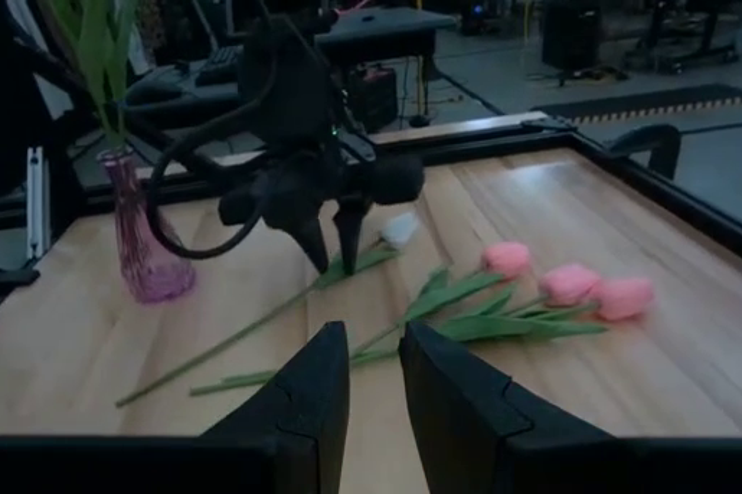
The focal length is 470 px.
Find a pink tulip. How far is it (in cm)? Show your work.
Position in the image: (507, 258)
Edges: (481, 260), (529, 260)
Apparent size = 529 − 481 = 48 px
Actual size ≈ 4.1 cm
Distance from the camera = focal length × actual size ÷ apparent size = 470 × 4.1 ÷ 48 = 40.1 cm
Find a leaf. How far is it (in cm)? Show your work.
Position in the image: (437, 297)
Edges: (406, 312), (492, 273)
Apparent size = √((492 − 406)² + (312 − 273)²) = 94 px
Actual size ≈ 8.6 cm
Distance from the camera = focal length × actual size ÷ apparent size = 470 × 8.6 ÷ 94 = 43.0 cm
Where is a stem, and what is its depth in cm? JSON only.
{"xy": [219, 347], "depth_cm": 39.1}
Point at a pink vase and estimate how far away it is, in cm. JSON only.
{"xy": [159, 274], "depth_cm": 45.0}
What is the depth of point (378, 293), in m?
0.427
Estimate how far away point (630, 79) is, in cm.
364.4
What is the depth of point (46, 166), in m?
0.610
